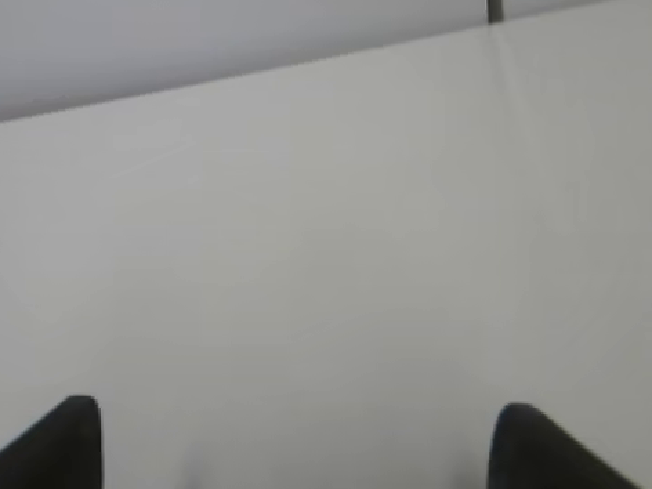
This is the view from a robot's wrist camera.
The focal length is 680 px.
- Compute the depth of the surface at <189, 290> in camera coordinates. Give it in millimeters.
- 287 mm.
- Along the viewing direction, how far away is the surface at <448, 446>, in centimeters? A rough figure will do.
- 21 cm.
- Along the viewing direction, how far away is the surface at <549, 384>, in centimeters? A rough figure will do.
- 22 cm.
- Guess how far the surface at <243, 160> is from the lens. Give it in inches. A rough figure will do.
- 14 in.
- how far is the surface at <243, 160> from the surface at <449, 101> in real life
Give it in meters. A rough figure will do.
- 0.12 m.
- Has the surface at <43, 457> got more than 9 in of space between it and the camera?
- No.
